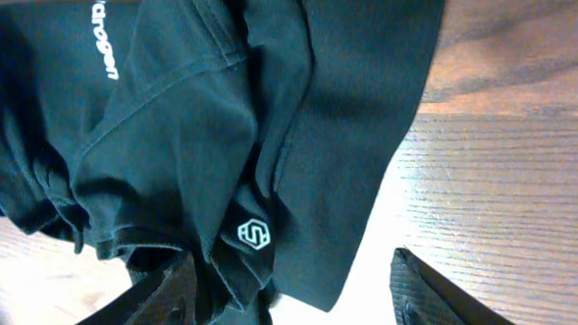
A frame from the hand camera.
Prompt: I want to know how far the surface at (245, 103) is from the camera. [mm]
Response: 167 millimeters

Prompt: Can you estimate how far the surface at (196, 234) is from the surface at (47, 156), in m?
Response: 0.164 meters

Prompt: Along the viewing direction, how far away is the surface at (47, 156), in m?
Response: 0.253 meters

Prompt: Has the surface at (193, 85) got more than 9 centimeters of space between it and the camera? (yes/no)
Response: yes

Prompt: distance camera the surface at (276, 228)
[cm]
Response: 18.7 centimeters

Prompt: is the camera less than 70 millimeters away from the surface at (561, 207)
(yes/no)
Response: no

